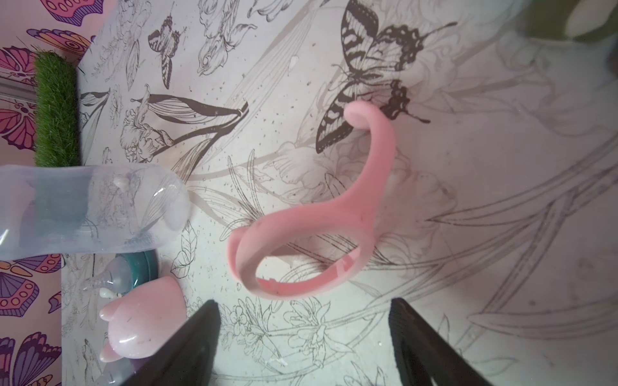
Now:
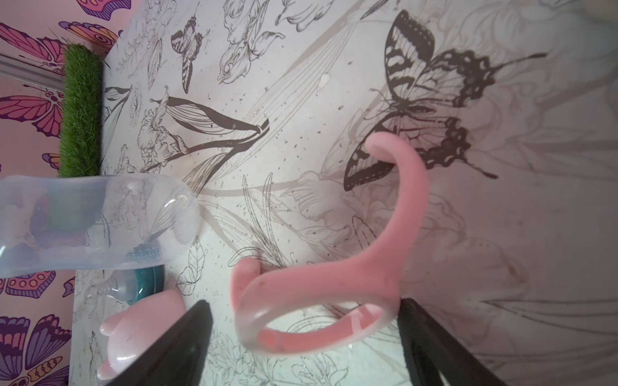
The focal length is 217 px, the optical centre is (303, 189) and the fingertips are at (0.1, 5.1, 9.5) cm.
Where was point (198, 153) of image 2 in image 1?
[183, 143]
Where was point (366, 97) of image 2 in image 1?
[329, 72]
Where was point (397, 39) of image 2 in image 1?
[350, 21]
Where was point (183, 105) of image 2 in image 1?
[165, 100]
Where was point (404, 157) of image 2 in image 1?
[374, 118]
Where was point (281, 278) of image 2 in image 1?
[273, 217]
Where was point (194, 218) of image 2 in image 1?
[184, 204]
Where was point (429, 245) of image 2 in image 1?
[386, 184]
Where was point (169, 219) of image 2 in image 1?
[159, 210]
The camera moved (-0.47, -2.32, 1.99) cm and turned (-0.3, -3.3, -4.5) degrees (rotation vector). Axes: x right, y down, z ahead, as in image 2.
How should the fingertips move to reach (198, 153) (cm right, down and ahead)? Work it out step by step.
Same point in image 1: (183, 143)
Lens distortion: small
Corrected for the turn = (183, 143) rotated by (0.3, 3.3, 4.5) degrees = (203, 135)
Disparity in y = 135 - 153 = -18 px
Pixels from centre = 135 - 189 = -54 px
Depth = (focal length * move down - pixels from centre * move ahead) / disparity = (217 * (-2.32) - (-54) * 1.99) / (-18) = (-503.44 - (-107.46)) / (-18) = -395.98 / (-18) = 22.0 cm
Right of the camera: about -10.6 cm
Down from the camera: about -3.4 cm
From the fingertips = (right, down, depth) - fingertips = (-10.6, -3.4, 22.0) - (0.1, 5.1, 9.5) = (-10.7, -8.5, 12.5) cm
Would the fingertips close on that exact spot? no
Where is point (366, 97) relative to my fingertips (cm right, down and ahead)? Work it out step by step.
Same point in image 1: (329, 72)
Lens distortion: small, but non-square pixels can throw off triangulation
Estimated depth: about 12.3 cm
Right of the camera: about 3.6 cm
Down from the camera: about -4.8 cm
From the fingertips = (right, down, depth) - fingertips = (3.6, -4.8, 12.3) - (0.1, 5.1, 9.5) = (3.5, -9.9, 2.8) cm
Would the fingertips close on that exact spot? no
